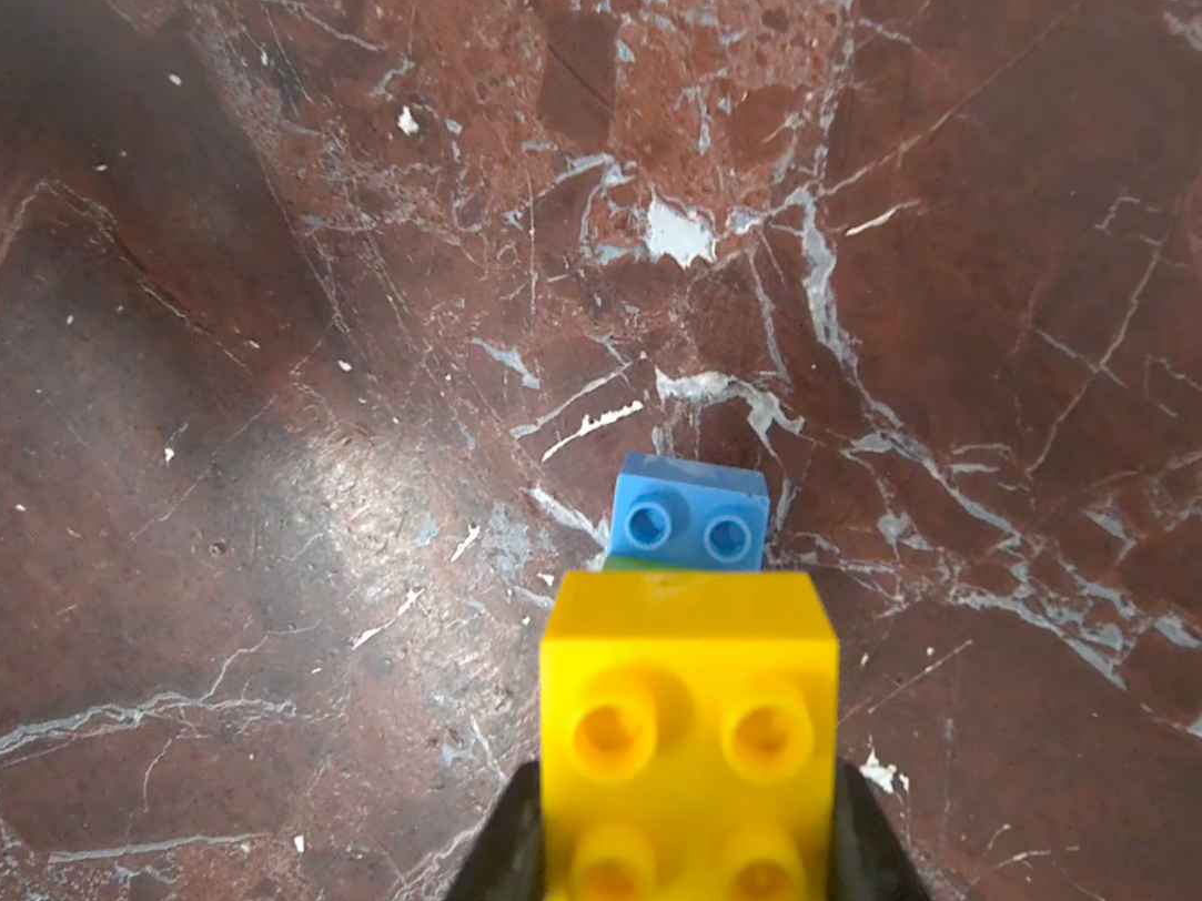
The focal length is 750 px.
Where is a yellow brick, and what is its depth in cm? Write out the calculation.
Location: (686, 664)
Endpoints: (543, 800), (831, 800)
Span in the image = 831 - 543 = 288 px
True span ≈ 3.1 cm
Depth = focal length · true span / span in the image = 750 · 3.1 / 288 = 8.1 cm
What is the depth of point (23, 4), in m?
0.20
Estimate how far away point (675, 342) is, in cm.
20.7
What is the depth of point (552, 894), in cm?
8.0
